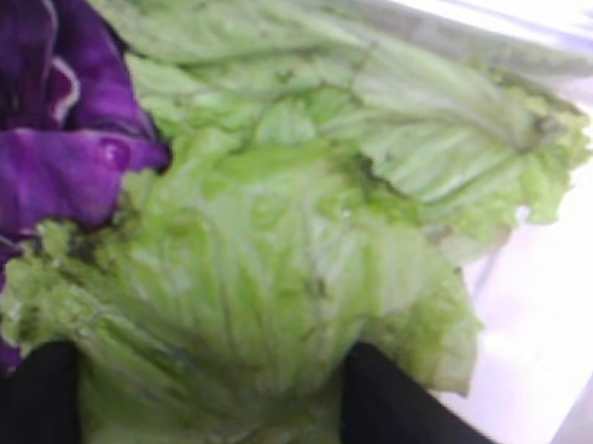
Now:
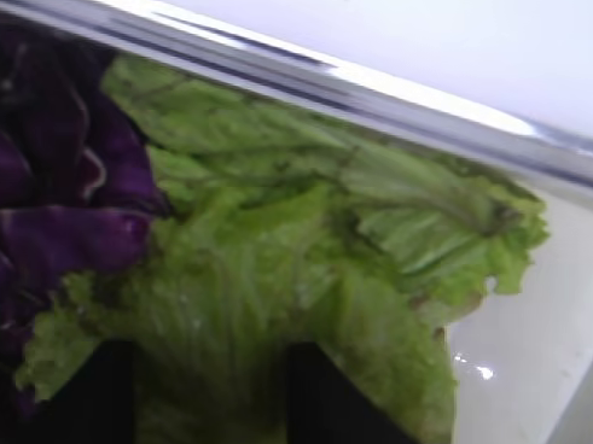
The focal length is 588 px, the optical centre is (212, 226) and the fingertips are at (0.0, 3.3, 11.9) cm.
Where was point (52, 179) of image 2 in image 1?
[19, 96]
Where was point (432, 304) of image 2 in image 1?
[455, 240]
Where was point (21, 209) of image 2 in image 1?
out of view
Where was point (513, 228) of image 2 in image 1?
[553, 146]
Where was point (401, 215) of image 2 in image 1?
[424, 134]
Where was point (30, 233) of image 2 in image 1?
out of view
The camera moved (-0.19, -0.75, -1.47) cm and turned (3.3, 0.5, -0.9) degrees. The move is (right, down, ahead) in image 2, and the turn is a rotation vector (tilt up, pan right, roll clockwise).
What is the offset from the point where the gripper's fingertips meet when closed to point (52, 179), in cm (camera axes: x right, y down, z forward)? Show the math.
Same point in image 1: (19, 96)
Lens distortion: small
Without the rotation = (19, 96) rotated by (-3.3, -0.5, 0.9) degrees = (17, 128)
Disparity in y = 128 - 179 = -51 px
Pixels from centre = 128 - 226 = -98 px
Depth = (focal length · move down - pixels from centre · move ahead) / disparity = (588 · (-0.75) - (-98) · (-1.47)) / (-51) = (-441 - 144.06) / (-51) = -585.06 / (-51) = 11.5 cm
Right of the camera = (x - centre x) · depth / focal length = (52 - 212) · 11.5 / 588 = -3.1 cm
Down from the camera = (y - centre y) · depth / focal length = (179 - 226) · 11.5 / 588 = -0.9 cm
From the fingertips = (right, down, depth) - fingertips = (-3.1, -0.9, 11.5) - (0.0, 3.3, 11.9) = (-3.1, -4.2, -0.4) cm
Between the fingers? no
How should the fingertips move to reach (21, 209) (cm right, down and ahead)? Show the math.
Same point in image 1: out of view, so can't triangulate
Depth ≈ 12.0 cm
Right of the camera = (x - centre x) · depth / focal length = (21 - 212) · 12.0 / 588 = -3.9 cm
Down from the camera = (y - centre y) · depth / focal length = (209 - 226) · 12.0 / 588 = -0.3 cm
From the fingertips = (right, down, depth) - fingertips = (-3.9, -0.3, 12.0) - (0.0, 3.3, 11.9) = (-3.9, -3.6, 0.1) cm
Between the fingers? no
